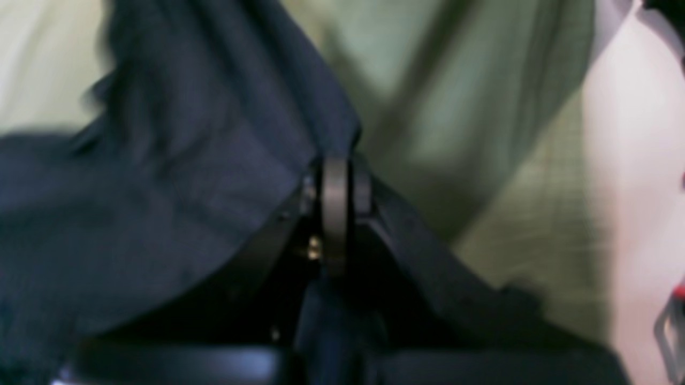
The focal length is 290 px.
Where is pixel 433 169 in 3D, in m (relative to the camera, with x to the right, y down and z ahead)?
(0.051, -0.013, 0.166)

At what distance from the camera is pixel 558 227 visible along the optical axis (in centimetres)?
16.5

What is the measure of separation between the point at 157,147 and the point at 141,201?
0.096ft

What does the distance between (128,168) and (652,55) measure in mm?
304

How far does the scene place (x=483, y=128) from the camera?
0.167 m

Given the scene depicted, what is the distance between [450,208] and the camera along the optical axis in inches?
6.50

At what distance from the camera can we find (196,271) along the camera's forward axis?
5.76 inches

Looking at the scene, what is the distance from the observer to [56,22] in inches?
6.59

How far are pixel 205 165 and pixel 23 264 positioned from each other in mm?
106

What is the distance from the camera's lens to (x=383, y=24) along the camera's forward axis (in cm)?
16.8

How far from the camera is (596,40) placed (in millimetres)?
170

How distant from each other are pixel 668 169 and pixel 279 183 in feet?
0.734

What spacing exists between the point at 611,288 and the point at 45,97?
1.122 ft

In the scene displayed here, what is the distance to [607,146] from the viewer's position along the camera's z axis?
0.551 ft

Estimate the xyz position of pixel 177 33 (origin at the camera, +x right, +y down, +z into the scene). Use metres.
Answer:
(-0.090, -0.087, 0.159)

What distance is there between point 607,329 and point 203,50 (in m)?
0.273

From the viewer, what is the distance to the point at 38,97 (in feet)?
0.544

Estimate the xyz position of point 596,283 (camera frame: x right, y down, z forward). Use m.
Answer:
(0.143, 0.051, 0.164)
